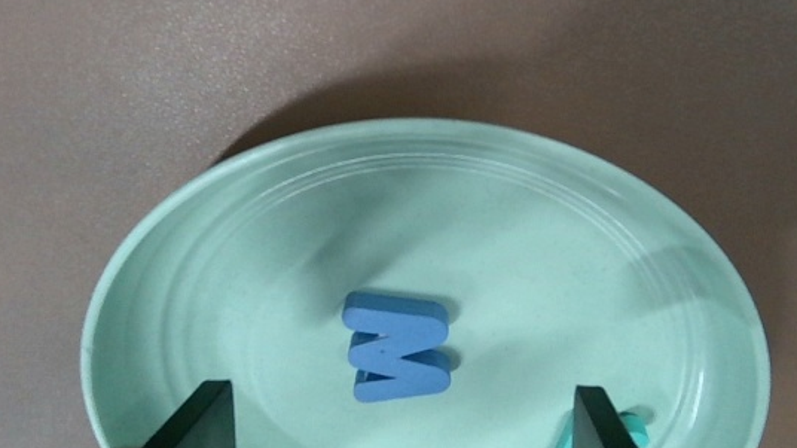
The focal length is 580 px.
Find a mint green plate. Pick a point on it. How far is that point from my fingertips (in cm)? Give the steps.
Where the fingertips would meet: pixel (405, 415), depth ~ 16.4 cm
Mint green plate: pixel (574, 279), depth ~ 17.3 cm
Forward = object depth - fingertip depth = 17.3 - 16.4 = 0.9 cm
Right of the fingertips ~ 5.0 cm
Down from the fingertips ~ -3.8 cm
Total distance = sqrt(forward**2 + right**2 + down**2) = sqrt(0.9**2 + 5.0**2 + (-3.8)**2) = 6.3 cm
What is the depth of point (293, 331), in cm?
18.5
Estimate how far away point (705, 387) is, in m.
0.178
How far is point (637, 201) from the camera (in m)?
0.138
